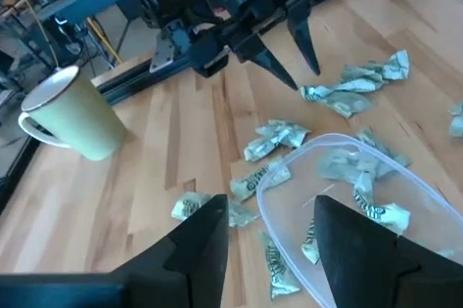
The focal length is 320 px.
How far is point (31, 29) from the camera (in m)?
3.543
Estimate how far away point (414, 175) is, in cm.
24.8
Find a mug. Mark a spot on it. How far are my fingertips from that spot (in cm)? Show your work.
Where the fingertips would meet: at (273, 209), depth ~ 11.0 cm
Mug: at (66, 105), depth ~ 41.0 cm
Forward = object depth - fingertip depth = 41.0 - 11.0 = 30.0 cm
Right of the fingertips ~ -24.1 cm
Down from the fingertips ~ -8.2 cm
Straight-line distance = sqrt(forward**2 + right**2 + down**2) = sqrt(30.0**2 + (-24.1)**2 + (-8.2)**2) = 39.3 cm
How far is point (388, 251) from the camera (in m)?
0.067
